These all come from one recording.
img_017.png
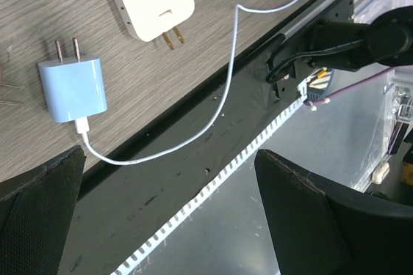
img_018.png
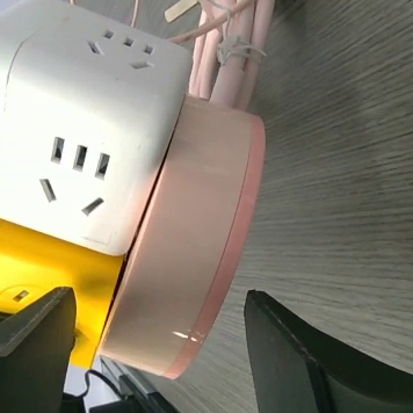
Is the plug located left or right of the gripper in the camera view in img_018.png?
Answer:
left
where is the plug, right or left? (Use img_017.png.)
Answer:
left
